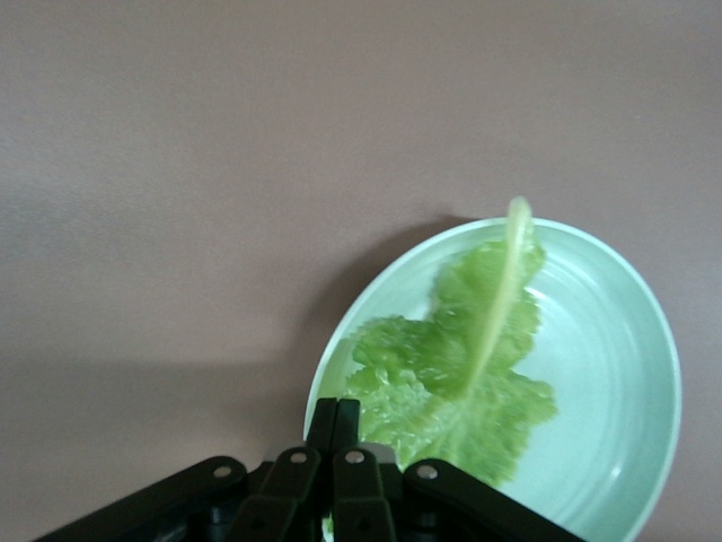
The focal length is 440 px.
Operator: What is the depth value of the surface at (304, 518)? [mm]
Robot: 95 mm
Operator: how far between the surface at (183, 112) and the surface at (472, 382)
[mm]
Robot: 171 mm
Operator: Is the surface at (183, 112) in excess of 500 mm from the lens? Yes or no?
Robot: no
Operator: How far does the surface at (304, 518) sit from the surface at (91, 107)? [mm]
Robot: 176 mm
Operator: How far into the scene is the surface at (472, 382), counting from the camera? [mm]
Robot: 194 mm
